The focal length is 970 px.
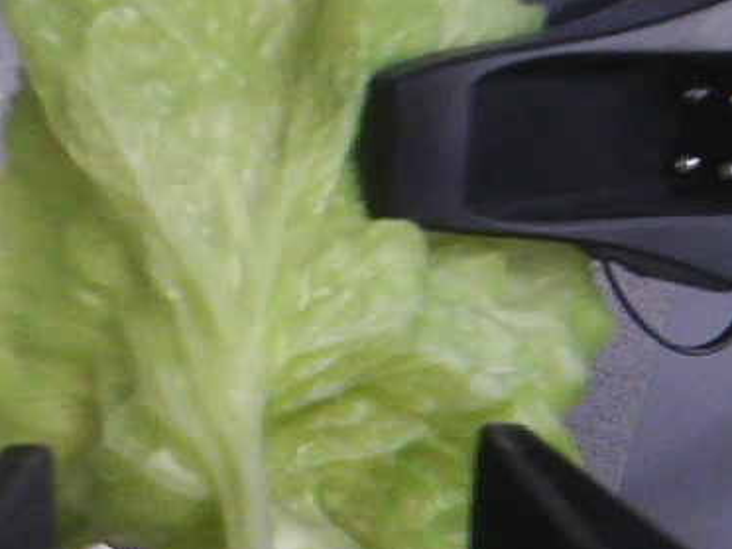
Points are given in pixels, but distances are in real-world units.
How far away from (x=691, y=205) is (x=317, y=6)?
71 mm

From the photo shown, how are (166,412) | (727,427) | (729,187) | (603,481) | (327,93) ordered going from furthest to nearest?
(727,427) > (603,481) > (729,187) > (327,93) > (166,412)

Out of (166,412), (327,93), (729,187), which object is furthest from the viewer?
(729,187)

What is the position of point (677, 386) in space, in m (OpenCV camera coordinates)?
(0.328, 0.119, 1.085)

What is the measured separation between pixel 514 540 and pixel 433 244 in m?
0.060

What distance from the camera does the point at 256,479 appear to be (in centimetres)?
12.4

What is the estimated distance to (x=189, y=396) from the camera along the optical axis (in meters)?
0.124

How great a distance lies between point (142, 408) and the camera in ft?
0.407

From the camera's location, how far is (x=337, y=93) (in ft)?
0.473

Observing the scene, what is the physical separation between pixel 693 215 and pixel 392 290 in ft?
0.184

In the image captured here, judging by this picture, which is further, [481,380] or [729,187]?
[729,187]

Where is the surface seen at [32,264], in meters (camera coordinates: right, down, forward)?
(-0.049, -0.001, 0.138)

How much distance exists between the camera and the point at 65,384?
136mm

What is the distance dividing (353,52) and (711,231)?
0.225 ft

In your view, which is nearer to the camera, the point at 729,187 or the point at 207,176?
the point at 207,176

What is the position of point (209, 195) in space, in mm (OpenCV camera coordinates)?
(-21, -11, 132)

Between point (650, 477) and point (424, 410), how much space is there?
42.81 inches

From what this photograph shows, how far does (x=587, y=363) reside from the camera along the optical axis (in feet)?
0.553

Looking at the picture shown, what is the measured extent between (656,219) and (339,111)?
57 mm

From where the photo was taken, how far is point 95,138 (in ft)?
0.416

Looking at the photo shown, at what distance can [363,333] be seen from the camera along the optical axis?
141mm

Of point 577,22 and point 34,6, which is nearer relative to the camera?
point 34,6

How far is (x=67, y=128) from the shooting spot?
0.128 meters
